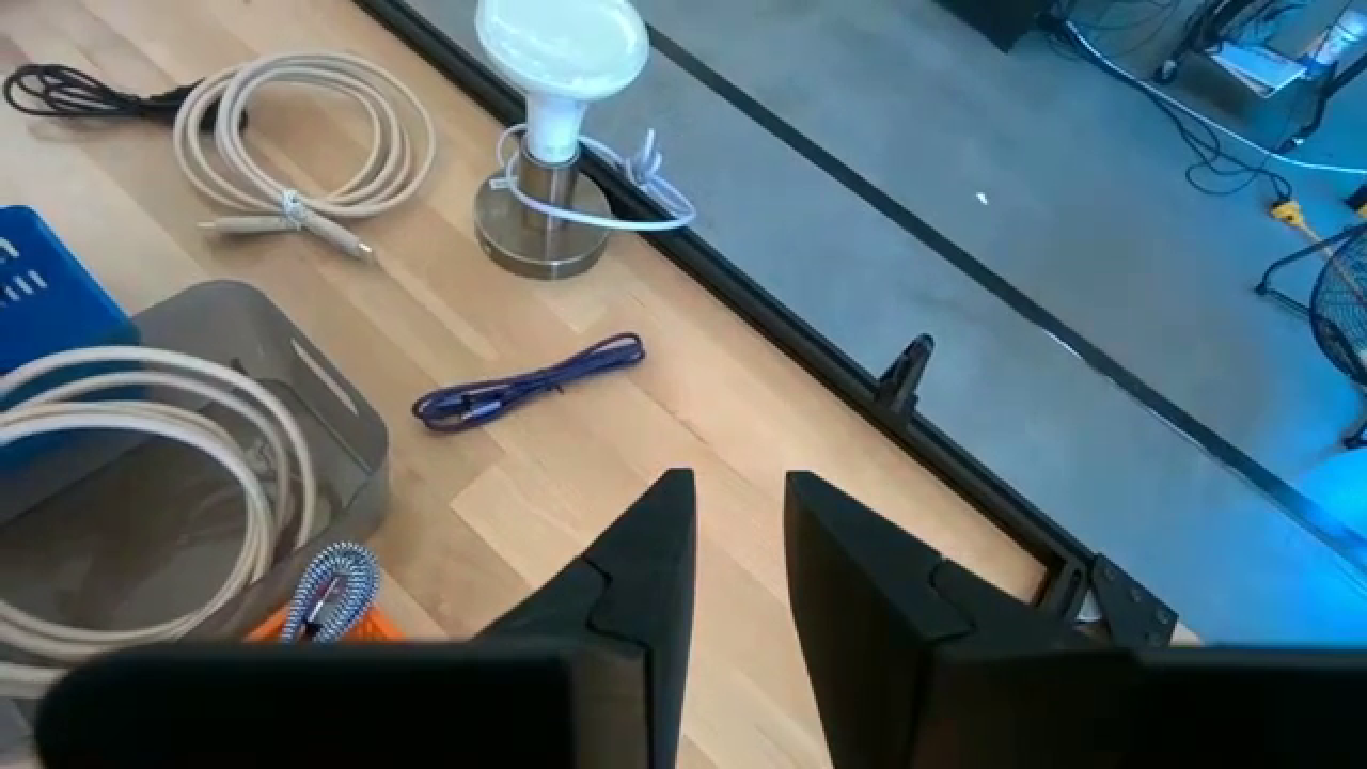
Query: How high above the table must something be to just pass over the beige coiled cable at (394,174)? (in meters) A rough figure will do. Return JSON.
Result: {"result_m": 0.02}
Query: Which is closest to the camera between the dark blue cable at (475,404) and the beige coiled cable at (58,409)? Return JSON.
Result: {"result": "beige coiled cable"}
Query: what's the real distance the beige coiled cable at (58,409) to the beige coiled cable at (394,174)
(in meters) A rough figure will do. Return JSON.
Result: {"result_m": 0.28}
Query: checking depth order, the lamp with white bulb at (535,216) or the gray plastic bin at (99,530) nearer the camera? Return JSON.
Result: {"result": "gray plastic bin"}
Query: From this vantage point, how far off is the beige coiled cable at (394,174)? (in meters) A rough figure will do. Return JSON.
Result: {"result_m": 0.51}
